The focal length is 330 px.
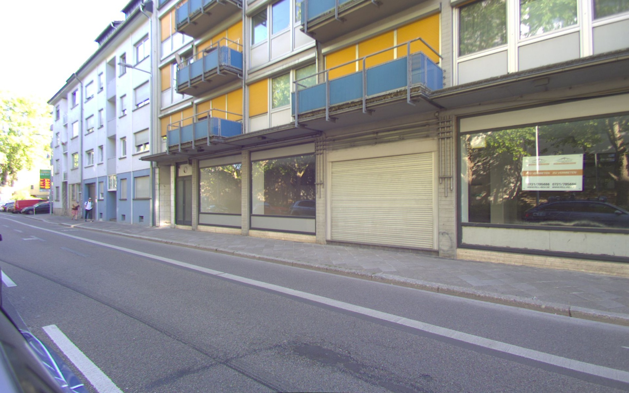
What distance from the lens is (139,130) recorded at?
66.5 feet

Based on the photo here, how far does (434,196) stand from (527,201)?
45.4 feet

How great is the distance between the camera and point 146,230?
1764cm

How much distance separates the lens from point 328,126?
32.1 ft

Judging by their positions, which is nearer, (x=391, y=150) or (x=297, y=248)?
(x=391, y=150)

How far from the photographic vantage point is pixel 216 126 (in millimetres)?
12313

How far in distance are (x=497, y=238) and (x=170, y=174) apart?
671 inches

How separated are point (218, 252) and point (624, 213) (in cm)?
1916

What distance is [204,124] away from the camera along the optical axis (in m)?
12.7

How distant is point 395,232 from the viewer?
890 centimetres

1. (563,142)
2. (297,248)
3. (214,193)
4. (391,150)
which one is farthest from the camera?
(214,193)

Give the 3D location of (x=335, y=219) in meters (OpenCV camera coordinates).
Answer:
(0.82, 0.75, 10.31)

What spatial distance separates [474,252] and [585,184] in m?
2.46

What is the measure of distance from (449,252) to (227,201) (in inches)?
473

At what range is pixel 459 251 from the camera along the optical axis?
7.75m

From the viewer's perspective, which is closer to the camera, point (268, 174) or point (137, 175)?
point (268, 174)

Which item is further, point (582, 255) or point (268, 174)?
point (268, 174)

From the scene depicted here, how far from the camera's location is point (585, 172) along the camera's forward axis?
20.8ft

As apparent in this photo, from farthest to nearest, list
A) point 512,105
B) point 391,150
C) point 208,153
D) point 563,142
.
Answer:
point 208,153 → point 563,142 → point 391,150 → point 512,105

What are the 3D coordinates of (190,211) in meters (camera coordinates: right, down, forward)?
(-5.86, 0.78, 16.13)

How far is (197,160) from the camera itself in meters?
15.8

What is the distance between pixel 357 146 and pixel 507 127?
3858 millimetres

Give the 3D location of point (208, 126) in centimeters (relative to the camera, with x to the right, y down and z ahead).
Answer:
(-384, -255, 1235)
